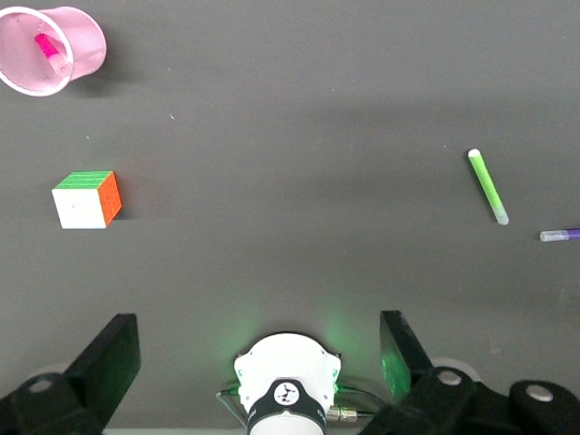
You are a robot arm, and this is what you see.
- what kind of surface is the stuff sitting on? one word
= table
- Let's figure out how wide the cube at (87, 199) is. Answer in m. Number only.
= 0.086
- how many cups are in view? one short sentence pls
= There is one cup.
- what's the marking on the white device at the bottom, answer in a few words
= round black and white logo
